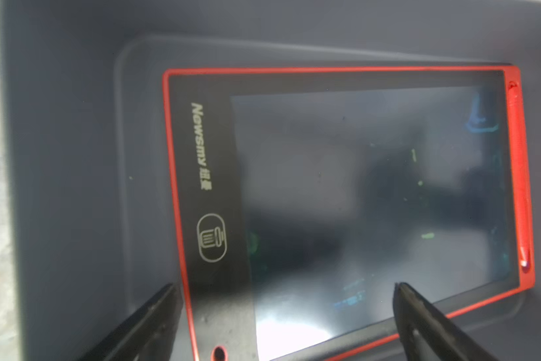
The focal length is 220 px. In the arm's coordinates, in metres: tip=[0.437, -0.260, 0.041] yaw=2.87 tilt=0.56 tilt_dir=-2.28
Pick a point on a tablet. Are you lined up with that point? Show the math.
Tablet: pixel (350, 180)
Going straight down, the gripper lands at: (273, 262)
Error right in the image ~ 0.050 m
Error up in the image ~ 0.043 m
Image right, in the arm's axes = (cos(yaw), sin(yaw)) = (cos(2.87), sin(2.87)) = (-0.963, 0.268)
Image up, in the arm's axes = (-sin(yaw), cos(yaw)) = (-0.268, -0.963)
Move = error right * image right + error up * image up = 0.050 * (-0.963, 0.268) + 0.043 * (-0.268, -0.963) = (-0.060, -0.028) m
Goal = tip + move = (0.437, -0.260) + (-0.060, -0.028) = (0.377, -0.288) m
Length of the move = sqrt((-0.060)**2 + (-0.028)**2) = 0.066 m
Lined up (within 0.02 m)? 0.066 >= 0.02, so no
